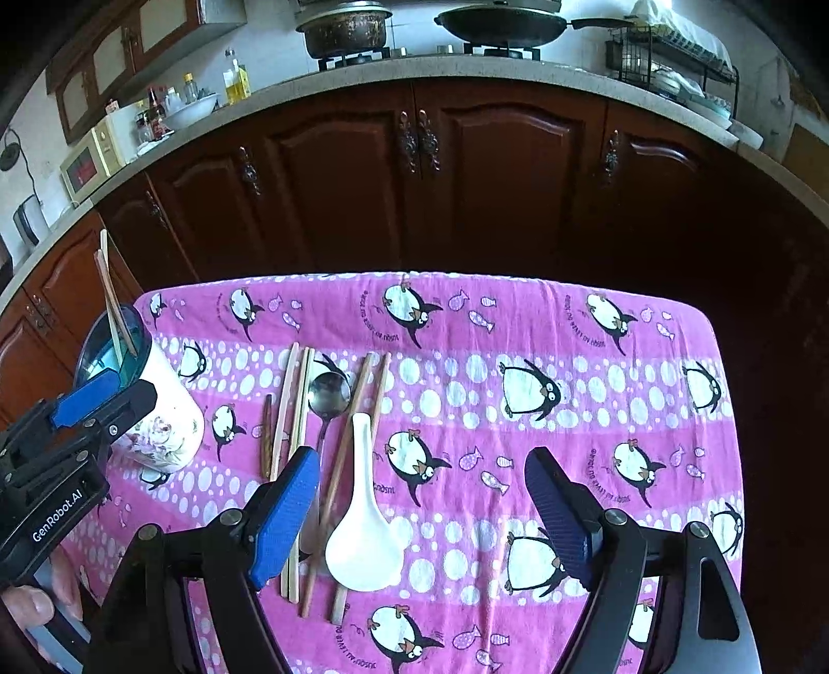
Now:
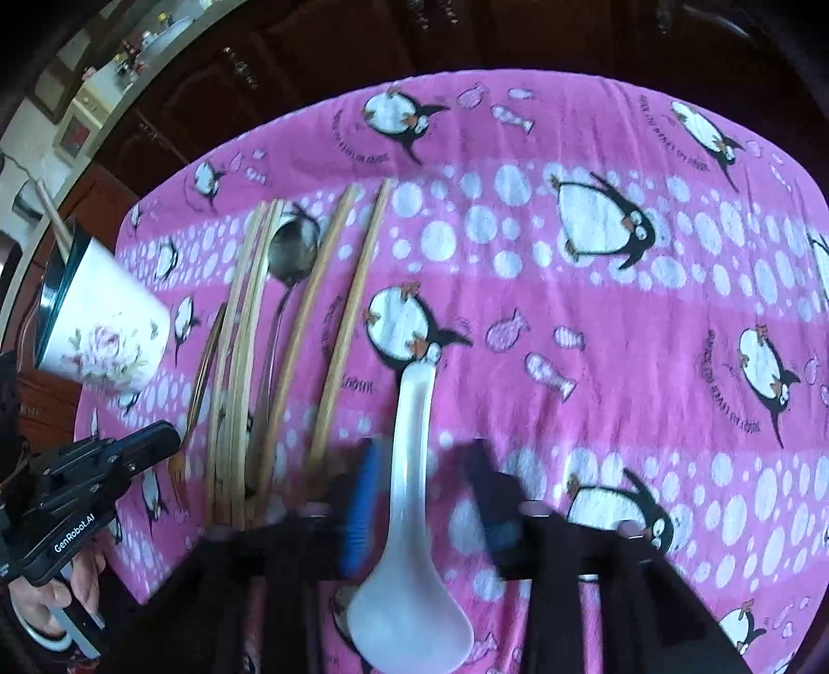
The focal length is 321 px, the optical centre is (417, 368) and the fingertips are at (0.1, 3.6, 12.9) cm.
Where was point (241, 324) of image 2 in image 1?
[292, 443]
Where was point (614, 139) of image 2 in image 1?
[542, 335]
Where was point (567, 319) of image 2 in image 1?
[504, 452]
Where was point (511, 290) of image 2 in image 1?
[473, 435]
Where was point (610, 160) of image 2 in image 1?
[538, 351]
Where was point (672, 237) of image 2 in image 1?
[571, 397]
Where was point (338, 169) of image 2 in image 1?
[361, 339]
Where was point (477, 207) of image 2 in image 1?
[454, 382]
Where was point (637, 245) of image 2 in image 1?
[548, 404]
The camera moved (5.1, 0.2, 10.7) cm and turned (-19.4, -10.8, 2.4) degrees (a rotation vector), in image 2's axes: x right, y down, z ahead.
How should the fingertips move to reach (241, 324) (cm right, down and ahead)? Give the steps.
Match in image 1: (292, 443)
Lens distortion: too large to triangulate
Depth ≈ 17.2 cm
Right of the camera ≈ -10.7 cm
Down from the camera ≈ -2.6 cm
From the fingertips = (right, down, depth) - fingertips = (-10.7, -2.6, 17.2) - (0.1, 3.6, 12.9) = (-10.8, -6.2, 4.3) cm
Would the fingertips close on that exact spot? no
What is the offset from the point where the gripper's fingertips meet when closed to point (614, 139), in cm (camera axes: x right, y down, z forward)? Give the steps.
Match in image 1: (542, 335)
Lens distortion: too large to triangulate
Depth ≈ 11.3 cm
Right of the camera ≈ 10.5 cm
Down from the camera ≈ -12.2 cm
From the fingertips = (right, down, depth) - fingertips = (10.5, -12.2, 11.3) - (0.1, 3.6, 12.9) = (10.4, -15.8, -1.6) cm
Would the fingertips close on that exact spot? no
